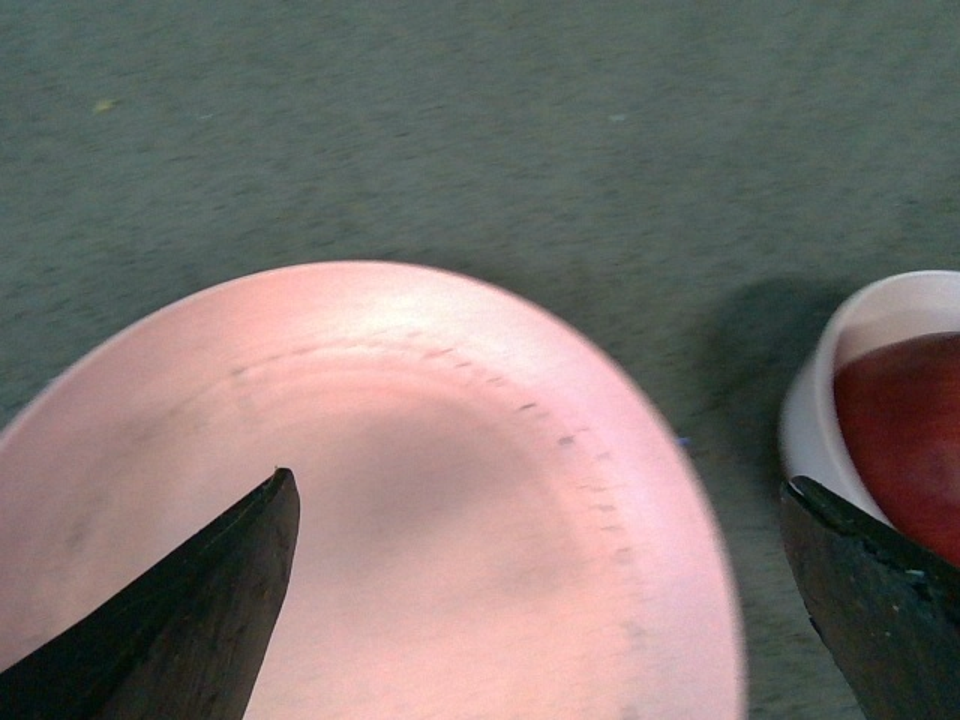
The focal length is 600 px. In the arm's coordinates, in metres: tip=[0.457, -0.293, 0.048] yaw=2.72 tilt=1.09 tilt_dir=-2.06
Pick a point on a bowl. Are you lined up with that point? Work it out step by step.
Bowl: pixel (512, 555)
Going straight down, the gripper lands at: (460, 611)
Offset right in the image ≈ 0.017 m
Offset up in the image ≈ 0.018 m
Image right, in the arm's axes = (cos(yaw), sin(yaw)) = (cos(2.72), sin(2.72)) = (-0.912, 0.409)
Image up, in the arm's axes = (-sin(yaw), cos(yaw)) = (-0.409, -0.912)
Move = offset right × image right + offset up × image up = 0.017 × (-0.912, 0.409) + 0.018 × (-0.409, -0.912) = (-0.023, -0.009) m
Goal = tip + move = (0.457, -0.293) + (-0.023, -0.009) = (0.434, -0.302) m
Distance to move = √((-0.023)² + (-0.009)²) = 0.025 m
Lined up (within 0.02 m)? 0.025 ≥ 0.02, so no
